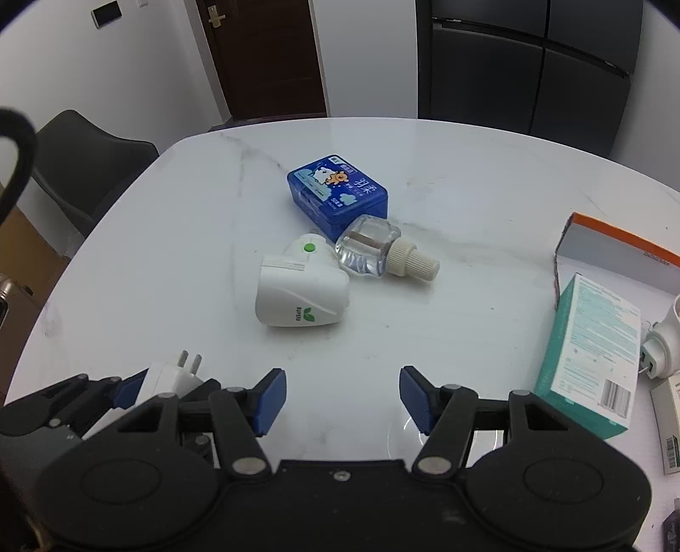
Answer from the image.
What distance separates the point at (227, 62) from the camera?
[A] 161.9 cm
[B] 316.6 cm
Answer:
[A]
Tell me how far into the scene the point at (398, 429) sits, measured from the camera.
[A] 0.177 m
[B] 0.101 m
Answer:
[A]
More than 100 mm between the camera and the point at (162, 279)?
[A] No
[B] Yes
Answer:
[B]
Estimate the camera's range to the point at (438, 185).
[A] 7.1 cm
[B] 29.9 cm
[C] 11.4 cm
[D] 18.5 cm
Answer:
[B]
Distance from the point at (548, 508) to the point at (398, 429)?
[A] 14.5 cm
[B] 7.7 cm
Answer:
[A]
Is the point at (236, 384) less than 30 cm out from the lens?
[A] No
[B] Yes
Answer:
[B]
